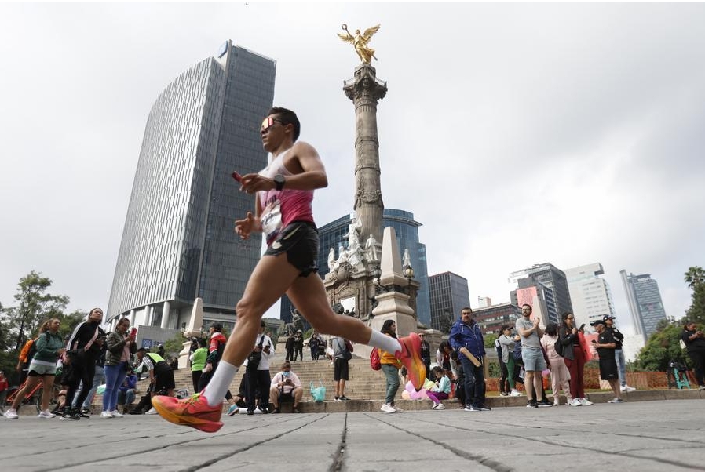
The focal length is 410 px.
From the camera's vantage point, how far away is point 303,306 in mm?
2859

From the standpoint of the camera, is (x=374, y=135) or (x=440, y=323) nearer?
(x=440, y=323)

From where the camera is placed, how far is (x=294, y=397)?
25.4 ft

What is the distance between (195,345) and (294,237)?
10.1m

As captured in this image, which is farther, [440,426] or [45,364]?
[45,364]

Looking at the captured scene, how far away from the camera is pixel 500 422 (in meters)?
3.14

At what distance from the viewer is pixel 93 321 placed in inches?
256

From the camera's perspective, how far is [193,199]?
231 feet

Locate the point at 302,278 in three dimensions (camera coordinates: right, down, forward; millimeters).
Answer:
(-340, 291, 2777)

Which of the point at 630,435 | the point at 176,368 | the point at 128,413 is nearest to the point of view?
the point at 630,435

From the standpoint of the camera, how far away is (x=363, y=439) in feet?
7.37

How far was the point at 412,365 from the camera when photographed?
12.0 ft

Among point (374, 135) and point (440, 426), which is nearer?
point (440, 426)

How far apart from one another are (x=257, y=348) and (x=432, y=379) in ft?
16.4

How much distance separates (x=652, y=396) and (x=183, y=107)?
283ft

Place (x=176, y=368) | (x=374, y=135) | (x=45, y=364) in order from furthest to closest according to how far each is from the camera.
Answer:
(x=374, y=135), (x=176, y=368), (x=45, y=364)

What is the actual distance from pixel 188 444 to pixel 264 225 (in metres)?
1.42

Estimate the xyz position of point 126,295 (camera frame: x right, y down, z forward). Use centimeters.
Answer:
(-4024, 1067, 7244)

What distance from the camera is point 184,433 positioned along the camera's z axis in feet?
9.97

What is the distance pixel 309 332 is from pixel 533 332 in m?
35.1

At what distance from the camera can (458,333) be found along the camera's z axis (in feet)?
22.2

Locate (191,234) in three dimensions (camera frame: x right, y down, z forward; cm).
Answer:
(-2727, -20, 6925)

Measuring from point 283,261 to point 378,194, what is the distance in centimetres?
3156
